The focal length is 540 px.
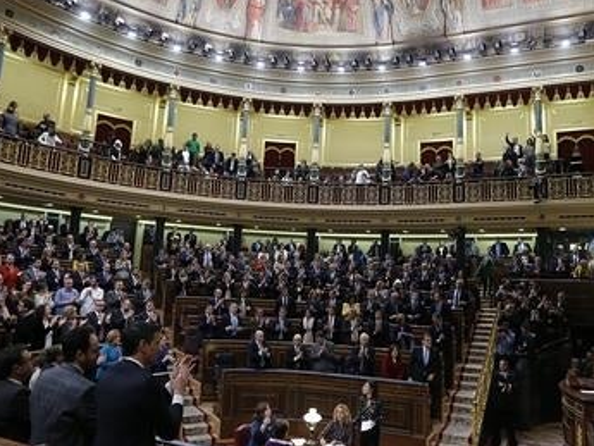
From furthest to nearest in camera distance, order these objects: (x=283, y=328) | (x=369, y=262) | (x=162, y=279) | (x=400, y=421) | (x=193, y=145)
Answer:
(x=193, y=145) > (x=369, y=262) > (x=162, y=279) > (x=283, y=328) > (x=400, y=421)

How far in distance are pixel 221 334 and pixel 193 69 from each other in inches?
477

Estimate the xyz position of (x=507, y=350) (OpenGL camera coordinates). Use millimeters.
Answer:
(3858, -2340, -9538)

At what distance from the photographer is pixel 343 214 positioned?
1838 cm

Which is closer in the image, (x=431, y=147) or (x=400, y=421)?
(x=400, y=421)

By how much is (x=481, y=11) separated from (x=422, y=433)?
15753 millimetres

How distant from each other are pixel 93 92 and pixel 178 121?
3.36 m

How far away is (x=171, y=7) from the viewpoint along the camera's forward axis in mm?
19307

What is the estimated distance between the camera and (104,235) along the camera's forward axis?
53.9ft

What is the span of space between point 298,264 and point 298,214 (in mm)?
3348

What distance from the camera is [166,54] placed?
19.0 metres

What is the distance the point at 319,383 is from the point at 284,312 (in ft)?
6.98

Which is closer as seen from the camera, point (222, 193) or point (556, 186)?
point (556, 186)

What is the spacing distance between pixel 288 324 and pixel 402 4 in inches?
561

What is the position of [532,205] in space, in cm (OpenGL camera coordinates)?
(697, 50, -1543)

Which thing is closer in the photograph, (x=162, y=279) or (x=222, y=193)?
(x=162, y=279)

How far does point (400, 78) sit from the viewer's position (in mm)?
19653

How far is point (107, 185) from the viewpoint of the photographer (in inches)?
631

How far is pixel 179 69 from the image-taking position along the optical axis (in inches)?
764

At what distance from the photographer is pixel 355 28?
20.9 metres

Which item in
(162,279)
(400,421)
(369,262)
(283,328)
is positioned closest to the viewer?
(400,421)

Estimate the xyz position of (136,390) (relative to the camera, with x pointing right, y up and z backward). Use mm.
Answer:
(-761, -800, -2590)

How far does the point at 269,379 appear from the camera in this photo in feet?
30.6
